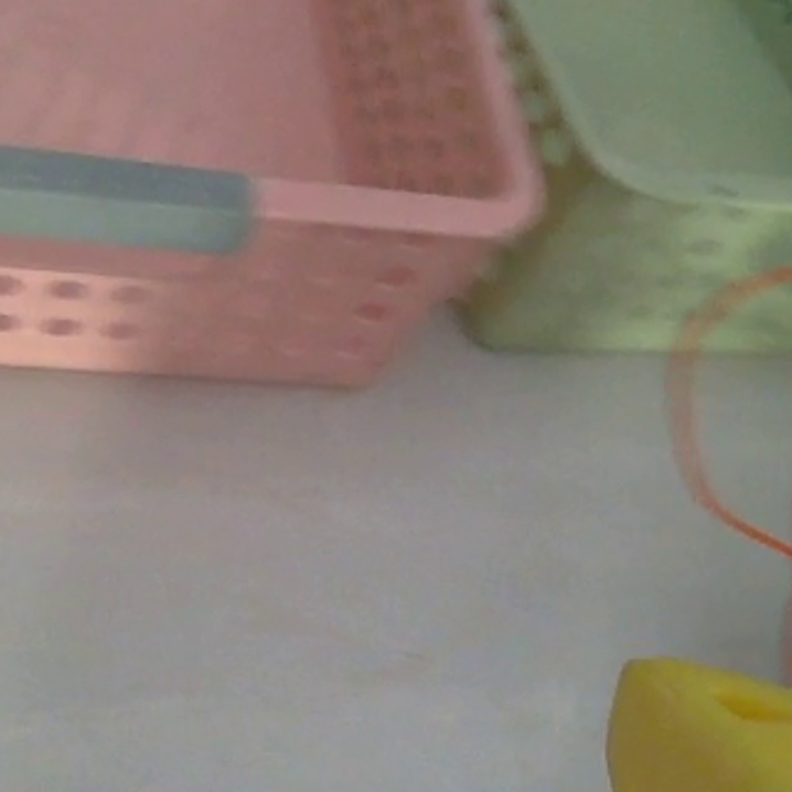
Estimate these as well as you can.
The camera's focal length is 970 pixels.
For the arm to point straight at the green basket @ (780, 67), its up/down shift in the gripper's own frame is 0.002 m up.
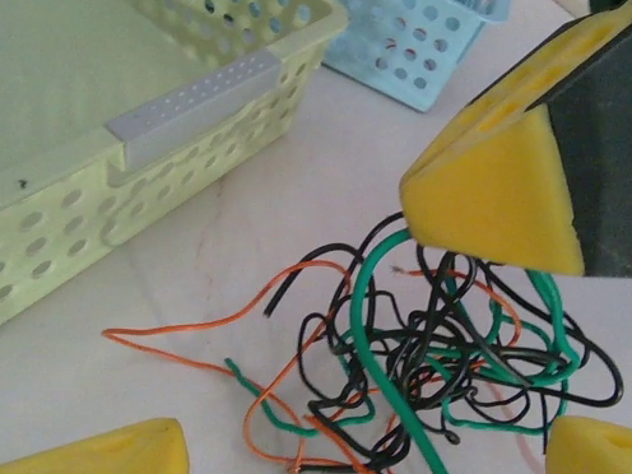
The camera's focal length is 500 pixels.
For the arm to point straight at the blue basket @ (418, 5), its up/down shift in the gripper's own frame is 0.078 m up.
